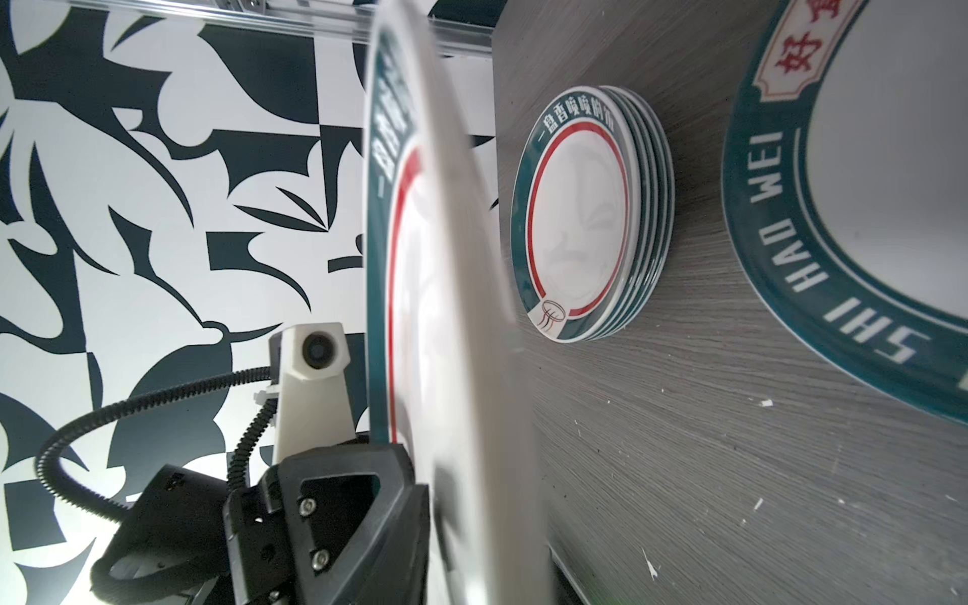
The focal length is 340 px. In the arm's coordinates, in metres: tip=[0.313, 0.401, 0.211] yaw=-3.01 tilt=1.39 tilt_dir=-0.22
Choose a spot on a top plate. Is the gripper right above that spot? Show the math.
Top plate: pixel (845, 156)
Where the gripper would land: (936, 432)
Error right in the picture ≈ -0.021 m
Error up in the picture ≈ 0.101 m
Picture right, in the arm's axes = (cos(yaw), sin(yaw)) = (cos(-3.01), sin(-3.01)) = (-0.991, -0.131)
Picture up, in the arm's axes = (-sin(yaw), cos(yaw)) = (0.131, -0.991)
Move = error right * picture right + error up * picture up = -0.021 * (-0.991, -0.131) + 0.101 * (0.131, -0.991) = (0.034, -0.097) m
Target = tip + move = (0.313, 0.401) + (0.034, -0.097) = (0.347, 0.304) m
Distance to move = sqrt(0.034^2 + (-0.097)^2) = 0.103 m
Lined up (within 0.02 m)? 0.103 >= 0.02, so no
